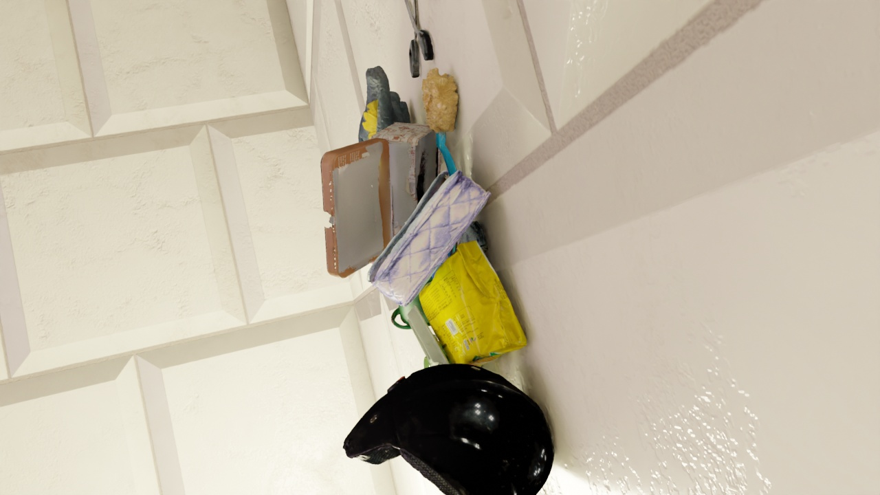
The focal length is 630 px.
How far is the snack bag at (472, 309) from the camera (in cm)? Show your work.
Edges: (458, 244), (513, 351)
Physical span ≈ 17.4 cm
Span in the image = √((513 - 458)² + (351 - 244)²) = 120 px
Distance from the camera = focal length · physical span / span in the image = 630 · 17.4 / 120 = 91.3 cm
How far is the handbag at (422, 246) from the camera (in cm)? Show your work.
Edges: (471, 179), (384, 296)
Physical span ≈ 19.6 cm
Span in the image = √((471 - 384)² + (296 - 179)²) = 146 px
Distance from the camera = focal length · physical span / span in the image = 630 · 19.6 / 146 = 84.6 cm
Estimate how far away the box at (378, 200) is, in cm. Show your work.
Edges: (425, 125), (329, 273)
Physical span ≈ 26.1 cm
Span in the image = √((425 - 329)² + (273 - 125)²) = 176 px
Distance from the camera = focal length · physical span / span in the image = 630 · 26.1 / 176 = 93.4 cm
